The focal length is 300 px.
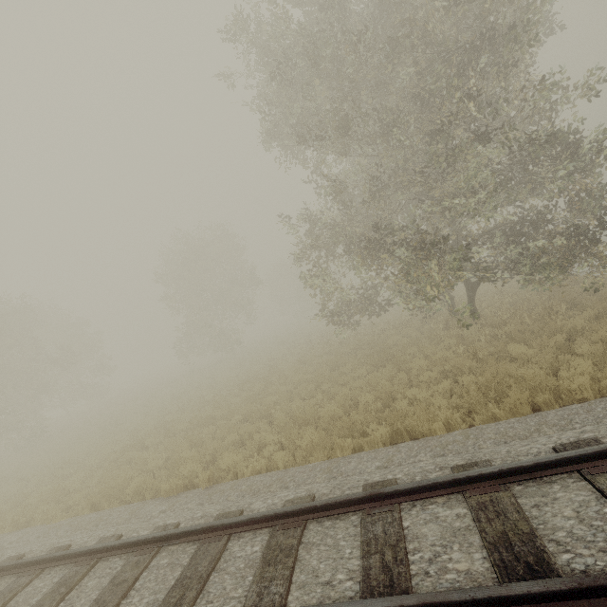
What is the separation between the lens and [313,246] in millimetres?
14117

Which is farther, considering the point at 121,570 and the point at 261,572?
the point at 121,570

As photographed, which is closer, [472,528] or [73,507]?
[472,528]

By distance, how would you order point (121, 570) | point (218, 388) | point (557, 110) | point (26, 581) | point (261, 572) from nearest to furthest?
point (261, 572)
point (121, 570)
point (26, 581)
point (557, 110)
point (218, 388)

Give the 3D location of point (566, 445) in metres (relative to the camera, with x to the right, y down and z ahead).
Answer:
(3.64, 1.96, 4.20)

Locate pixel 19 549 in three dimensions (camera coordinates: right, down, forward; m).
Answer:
(-6.73, 5.83, 7.20)

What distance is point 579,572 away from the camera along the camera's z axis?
277cm

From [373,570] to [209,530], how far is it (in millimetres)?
2964

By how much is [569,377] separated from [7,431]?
1235 inches

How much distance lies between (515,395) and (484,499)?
3.00 m

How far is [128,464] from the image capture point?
38.5 ft

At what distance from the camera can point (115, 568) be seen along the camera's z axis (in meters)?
5.19

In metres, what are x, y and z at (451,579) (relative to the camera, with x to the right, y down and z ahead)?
(1.51, 2.82, 3.09)

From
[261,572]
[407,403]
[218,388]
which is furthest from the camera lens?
[218,388]

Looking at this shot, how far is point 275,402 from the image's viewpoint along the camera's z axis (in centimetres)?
1311

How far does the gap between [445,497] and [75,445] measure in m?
21.1

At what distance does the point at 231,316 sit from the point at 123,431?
19.4 metres

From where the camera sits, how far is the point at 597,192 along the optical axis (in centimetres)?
1028

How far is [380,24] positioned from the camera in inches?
404

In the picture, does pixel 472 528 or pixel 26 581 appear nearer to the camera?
pixel 472 528

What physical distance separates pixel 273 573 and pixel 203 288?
29.3 meters

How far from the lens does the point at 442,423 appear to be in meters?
6.57

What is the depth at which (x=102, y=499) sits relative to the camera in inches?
352
